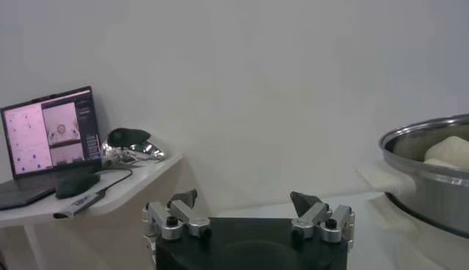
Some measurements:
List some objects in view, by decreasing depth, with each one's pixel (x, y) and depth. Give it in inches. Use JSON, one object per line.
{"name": "laptop", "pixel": [50, 139], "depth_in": 30.9}
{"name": "black computer mouse", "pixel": [75, 184], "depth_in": 20.6}
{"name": "white food piece", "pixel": [453, 150], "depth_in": 14.6}
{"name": "white food piece", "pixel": [431, 161], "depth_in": 12.9}
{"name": "metal cooking pot", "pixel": [440, 198], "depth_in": 10.2}

